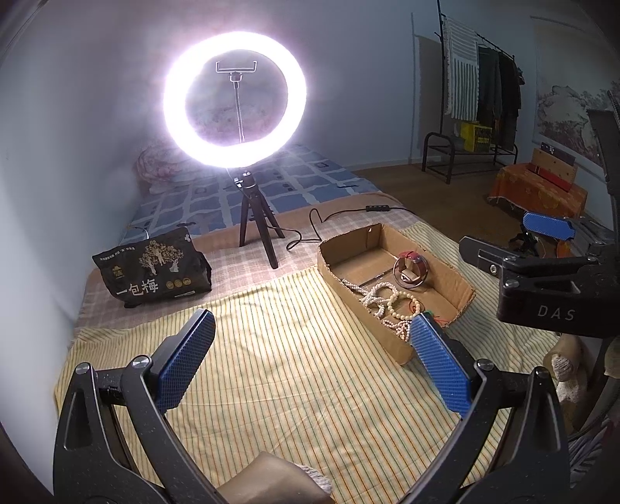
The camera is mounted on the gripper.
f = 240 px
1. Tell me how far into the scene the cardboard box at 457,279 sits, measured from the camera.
35.5 cm
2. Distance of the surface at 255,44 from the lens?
29.4 cm
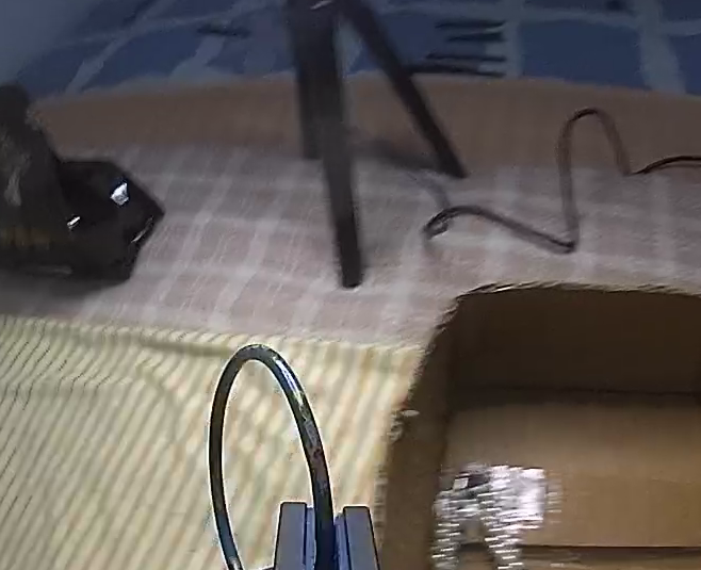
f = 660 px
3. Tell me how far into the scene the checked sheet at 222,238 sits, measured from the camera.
41.5 cm
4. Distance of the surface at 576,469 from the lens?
26.4 cm
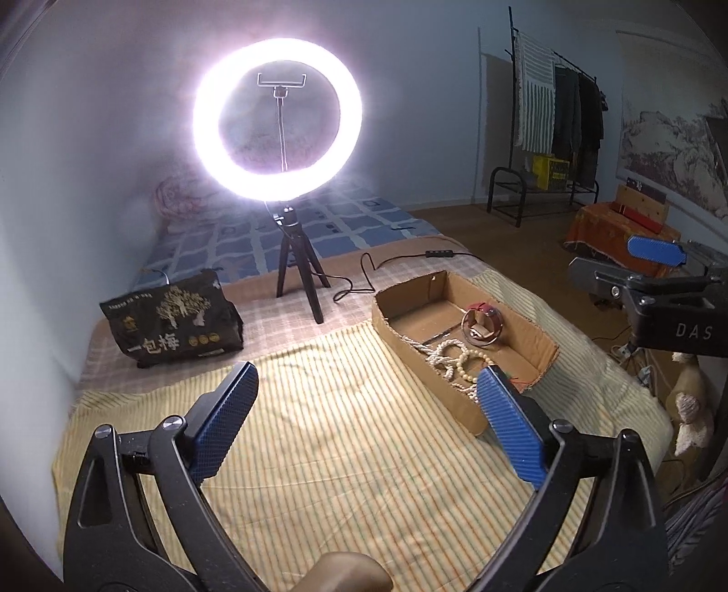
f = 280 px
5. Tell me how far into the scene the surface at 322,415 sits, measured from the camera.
33.3 cm
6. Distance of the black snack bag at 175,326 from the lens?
37.6 cm
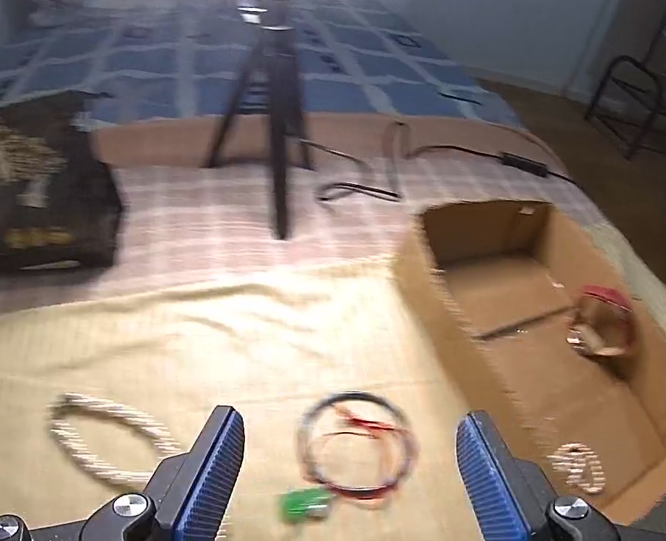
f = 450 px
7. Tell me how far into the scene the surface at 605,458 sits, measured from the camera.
27.1 cm
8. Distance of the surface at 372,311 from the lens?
34.4 cm
